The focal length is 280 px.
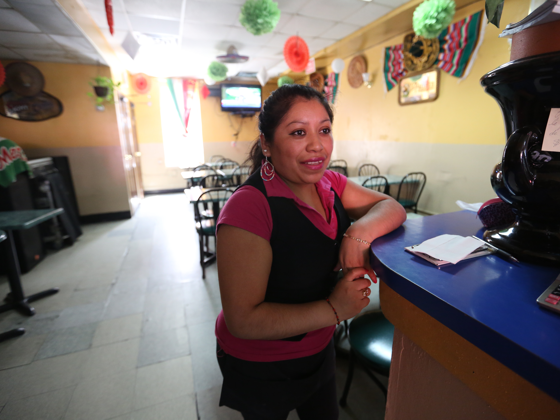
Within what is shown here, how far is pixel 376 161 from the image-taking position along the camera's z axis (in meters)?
5.36

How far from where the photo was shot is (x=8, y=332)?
229 cm

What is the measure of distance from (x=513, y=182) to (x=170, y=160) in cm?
859

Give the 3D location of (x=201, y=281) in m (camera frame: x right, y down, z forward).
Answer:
(-0.86, 0.79, 3.15)

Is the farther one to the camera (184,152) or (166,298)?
(184,152)

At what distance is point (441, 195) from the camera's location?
162 inches

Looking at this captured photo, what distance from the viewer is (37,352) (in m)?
2.16

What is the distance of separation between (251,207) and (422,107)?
4.43 meters

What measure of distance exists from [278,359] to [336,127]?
6235 millimetres

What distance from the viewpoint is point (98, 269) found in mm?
3503

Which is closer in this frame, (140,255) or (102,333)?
(102,333)

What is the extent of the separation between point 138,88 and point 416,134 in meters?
5.98

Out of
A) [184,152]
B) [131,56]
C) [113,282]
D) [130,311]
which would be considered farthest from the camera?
[184,152]

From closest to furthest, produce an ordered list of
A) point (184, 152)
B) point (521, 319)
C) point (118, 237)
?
point (521, 319) < point (118, 237) < point (184, 152)

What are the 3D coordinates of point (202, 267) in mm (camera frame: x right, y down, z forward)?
(-882, 663, 3281)

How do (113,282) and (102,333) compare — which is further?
(113,282)

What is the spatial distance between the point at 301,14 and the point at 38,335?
4722mm

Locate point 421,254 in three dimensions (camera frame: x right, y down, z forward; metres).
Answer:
(0.31, 0.10, 0.60)

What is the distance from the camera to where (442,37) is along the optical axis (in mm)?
3716

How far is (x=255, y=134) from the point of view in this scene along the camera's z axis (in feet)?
3.47

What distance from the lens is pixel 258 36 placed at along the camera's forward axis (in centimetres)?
484

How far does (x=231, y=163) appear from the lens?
7527 millimetres

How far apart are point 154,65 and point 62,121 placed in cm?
242
